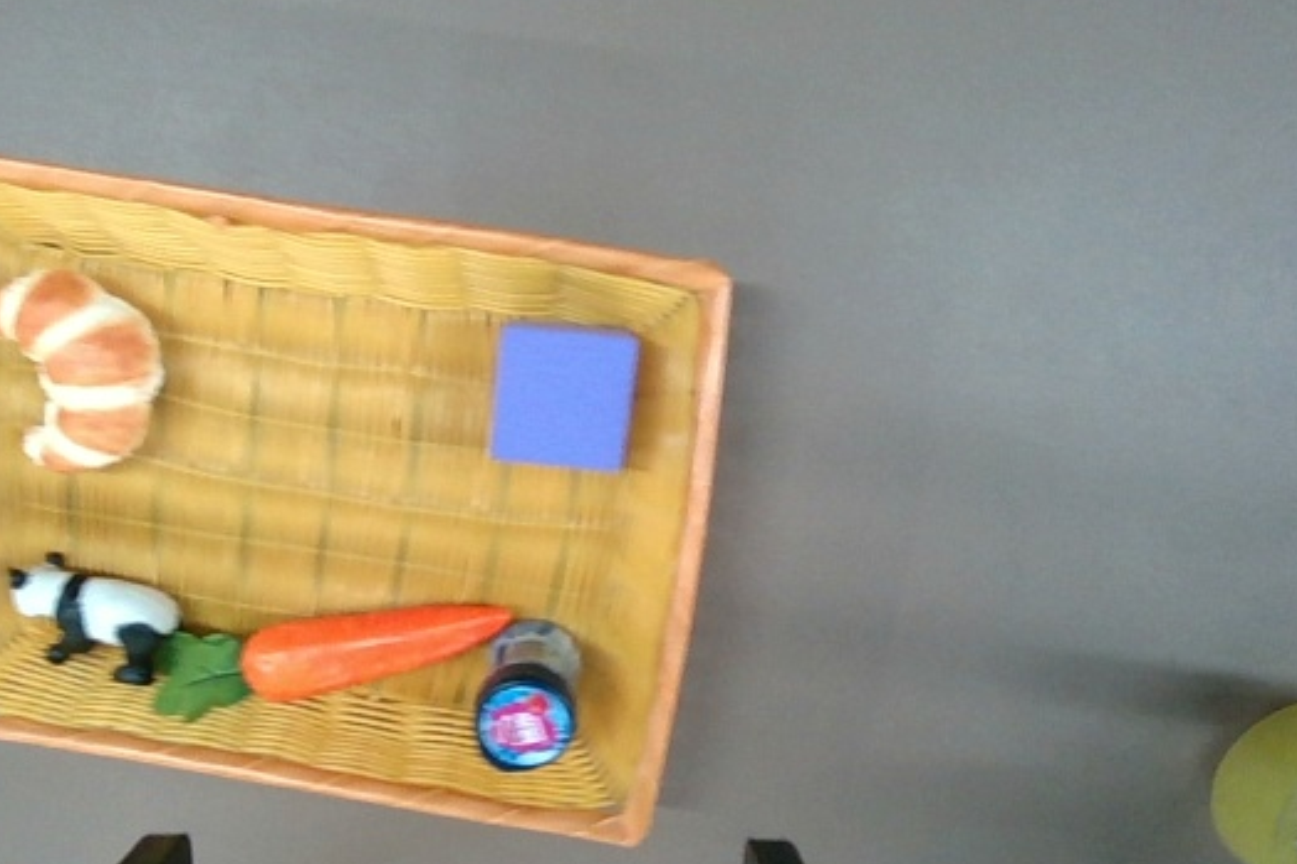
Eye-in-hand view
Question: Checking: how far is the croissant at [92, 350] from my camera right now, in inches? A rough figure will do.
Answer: I'd estimate 18 inches.

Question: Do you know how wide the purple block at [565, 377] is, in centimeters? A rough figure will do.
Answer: I'd put it at 6 centimeters.

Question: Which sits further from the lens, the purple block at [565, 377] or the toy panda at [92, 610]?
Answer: The more distant is the toy panda.

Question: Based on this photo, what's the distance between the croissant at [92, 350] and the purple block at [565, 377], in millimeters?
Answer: approx 225 millimeters

